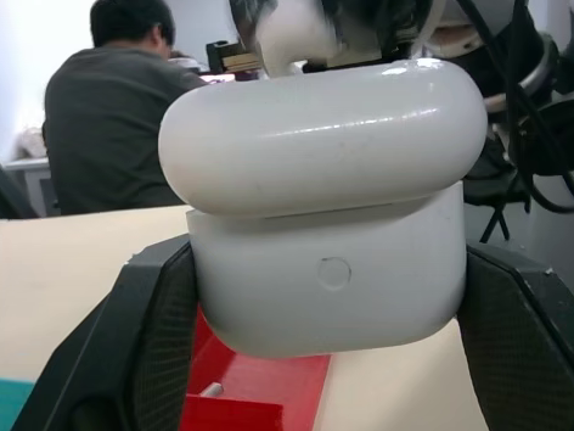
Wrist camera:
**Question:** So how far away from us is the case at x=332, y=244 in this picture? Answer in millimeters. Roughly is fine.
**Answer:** Approximately 83 millimetres.

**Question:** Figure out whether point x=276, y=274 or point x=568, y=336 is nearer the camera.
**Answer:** Point x=568, y=336.

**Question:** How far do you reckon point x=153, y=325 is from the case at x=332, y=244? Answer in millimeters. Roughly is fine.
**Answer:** Approximately 33 millimetres.

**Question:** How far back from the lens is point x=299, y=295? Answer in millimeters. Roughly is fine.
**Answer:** Approximately 85 millimetres.

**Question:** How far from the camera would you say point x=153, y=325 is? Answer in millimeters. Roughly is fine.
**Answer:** Approximately 68 millimetres.

